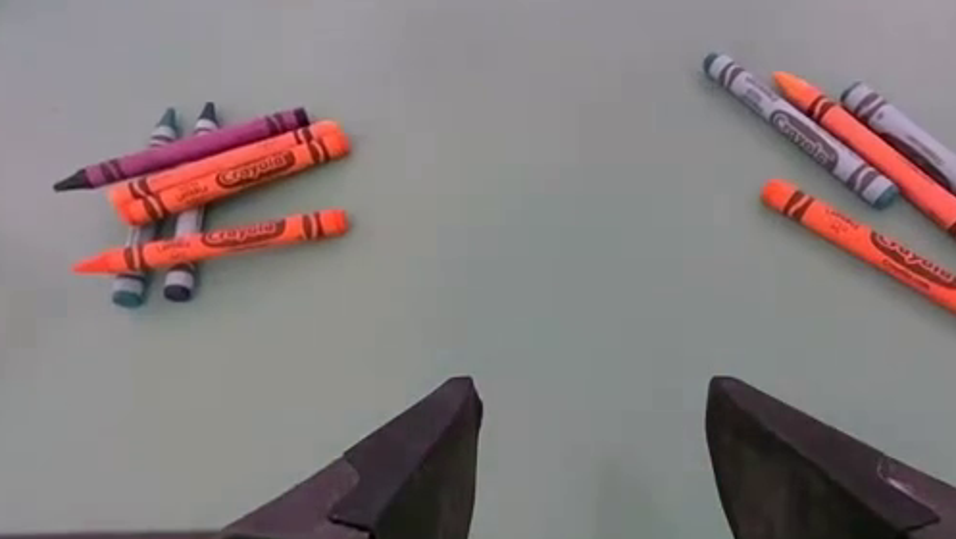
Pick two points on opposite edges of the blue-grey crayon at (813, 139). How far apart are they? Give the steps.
Real size ≈ 8.4 cm
Opposite edges: (707, 56), (891, 201)
Size in the image = √((891 − 707)² + (201 − 56)²) = 234 px
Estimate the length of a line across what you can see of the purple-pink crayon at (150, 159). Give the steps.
Real size ≈ 9.4 cm
Opposite edges: (54, 187), (306, 116)
Size in the image = √((306 − 54)² + (187 − 116)²) = 262 px
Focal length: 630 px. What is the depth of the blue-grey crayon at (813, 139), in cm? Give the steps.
Depth = focal length × real size / size in the image = 630 × 8.4 / 234 = 22.6 cm
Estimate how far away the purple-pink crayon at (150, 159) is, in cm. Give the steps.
Depth = focal length × real size / size in the image = 630 × 9.4 / 262 = 22.6 cm
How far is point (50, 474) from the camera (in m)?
0.198
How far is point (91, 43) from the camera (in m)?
0.299
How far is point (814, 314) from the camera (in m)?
0.189
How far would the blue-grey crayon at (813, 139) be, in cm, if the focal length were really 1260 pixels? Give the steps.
Depth = focal length × real size / size in the image = 1260 × 8.4 / 234 = 45.2 cm
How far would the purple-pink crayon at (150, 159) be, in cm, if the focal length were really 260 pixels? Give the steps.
Depth = focal length × real size / size in the image = 260 × 9.4 / 262 = 9.3 cm
